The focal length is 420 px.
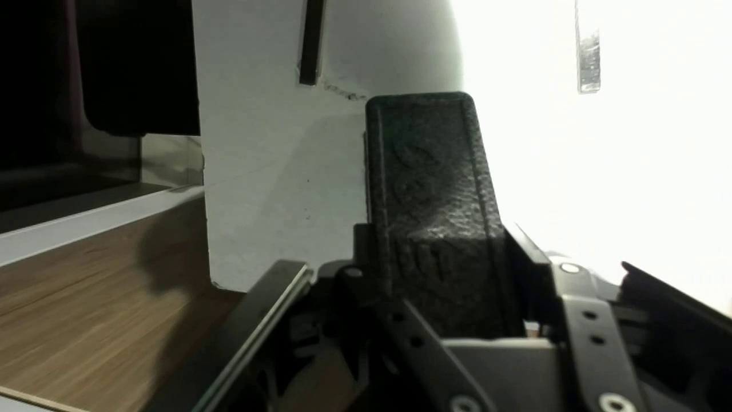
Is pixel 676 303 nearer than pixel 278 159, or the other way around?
pixel 676 303

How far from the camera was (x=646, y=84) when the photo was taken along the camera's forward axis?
0.204m

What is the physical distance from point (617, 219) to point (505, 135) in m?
0.072

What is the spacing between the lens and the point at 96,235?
2.599ft

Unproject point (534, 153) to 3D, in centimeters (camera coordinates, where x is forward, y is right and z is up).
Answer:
(22.1, 8.9, 2.8)

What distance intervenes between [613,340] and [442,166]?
9.4 cm

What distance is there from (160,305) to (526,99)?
52.9 cm

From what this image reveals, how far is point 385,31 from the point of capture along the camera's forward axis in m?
0.225

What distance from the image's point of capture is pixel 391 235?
155mm

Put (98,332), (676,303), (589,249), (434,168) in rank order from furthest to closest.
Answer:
(98,332), (589,249), (434,168), (676,303)

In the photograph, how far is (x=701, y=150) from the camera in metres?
0.204

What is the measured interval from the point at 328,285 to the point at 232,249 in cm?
16.5

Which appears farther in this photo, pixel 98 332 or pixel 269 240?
pixel 98 332

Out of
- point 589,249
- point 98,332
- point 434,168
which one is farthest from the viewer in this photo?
point 98,332

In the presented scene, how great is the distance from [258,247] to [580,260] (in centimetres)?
18.8

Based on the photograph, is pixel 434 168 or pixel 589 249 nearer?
pixel 434 168

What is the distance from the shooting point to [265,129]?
0.250 meters

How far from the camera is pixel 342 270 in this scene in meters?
0.125

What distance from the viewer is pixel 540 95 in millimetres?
215

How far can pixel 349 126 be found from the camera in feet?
0.784

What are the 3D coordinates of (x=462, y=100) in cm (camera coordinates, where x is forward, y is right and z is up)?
(18.5, 4.3, 4.7)

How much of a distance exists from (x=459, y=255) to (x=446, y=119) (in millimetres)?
63

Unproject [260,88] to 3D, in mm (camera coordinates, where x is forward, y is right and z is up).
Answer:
(246, -61, 69)
